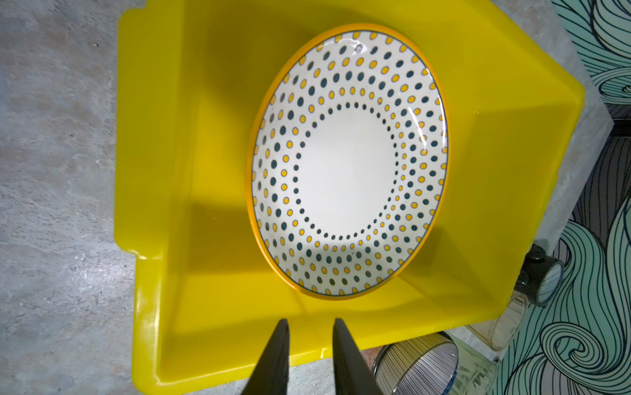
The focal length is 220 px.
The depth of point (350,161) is 20.9 centimeters.
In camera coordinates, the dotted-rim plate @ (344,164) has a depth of 20.7 centimeters.
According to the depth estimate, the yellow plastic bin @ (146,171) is 9.0 centimeters from the camera.
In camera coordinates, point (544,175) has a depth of 23.8 centimeters.
